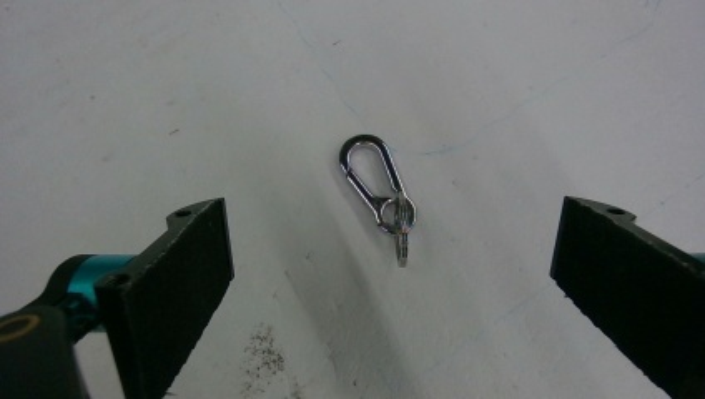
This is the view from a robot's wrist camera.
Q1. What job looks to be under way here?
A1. Picking up a small metal clip

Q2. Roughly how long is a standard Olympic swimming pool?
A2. 50 metres

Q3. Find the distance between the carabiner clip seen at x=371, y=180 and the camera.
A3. 6.4 inches.

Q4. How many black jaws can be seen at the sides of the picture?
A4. There are two black jaws, one on each side.

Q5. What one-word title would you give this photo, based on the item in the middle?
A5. Carabiner

